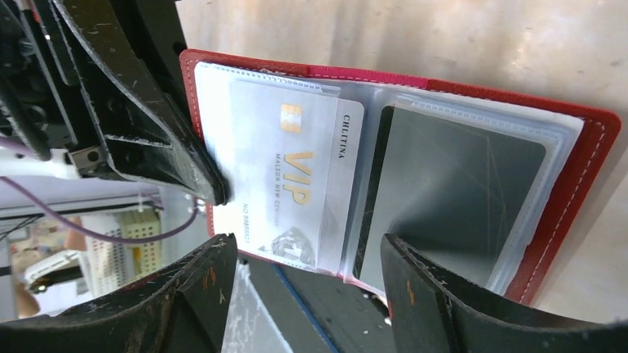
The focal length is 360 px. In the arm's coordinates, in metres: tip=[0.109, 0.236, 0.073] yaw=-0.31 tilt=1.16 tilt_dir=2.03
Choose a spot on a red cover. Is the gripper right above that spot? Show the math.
Red cover: pixel (603, 123)
Going straight down, the gripper lands at: (331, 235)
Error right in the picture ≈ 0.081 m
Error up in the picture ≈ 0.048 m
Picture right, in the arm's axes = (cos(yaw), sin(yaw)) = (cos(-0.31), sin(-0.31)) = (0.952, -0.305)
Picture up, in the arm's axes = (-sin(yaw), cos(yaw)) = (0.305, 0.952)
Move = error right × picture right + error up × picture up = 0.081 × (0.952, -0.305) + 0.048 × (0.305, 0.952) = (0.092, 0.021) m
Target = tip + move = (0.109, 0.236) + (0.092, 0.021) = (0.201, 0.257) m
Length of the move = √(0.092² + 0.021²) = 0.094 m
Lined up (within 0.02 m)? 0.094 ≥ 0.02, so no
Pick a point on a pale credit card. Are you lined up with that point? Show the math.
Pale credit card: pixel (285, 153)
Going straight down, the gripper lands at: (331, 235)
Error right in the picture ≈ -0.007 m
Error up in the picture ≈ 0.036 m
Picture right, in the arm's axes = (cos(yaw), sin(yaw)) = (cos(-0.31), sin(-0.31)) = (0.952, -0.305)
Picture up, in the arm's axes = (-sin(yaw), cos(yaw)) = (0.305, 0.952)
Move = error right × picture right + error up × picture up = -0.007 × (0.952, -0.305) + 0.036 × (0.305, 0.952) = (0.004, 0.036) m
Target = tip + move = (0.109, 0.236) + (0.004, 0.036) = (0.113, 0.272) m
Length of the move = √(0.004² + 0.036²) = 0.036 m
Lined up (within 0.02 m)? 0.036 ≥ 0.02, so no
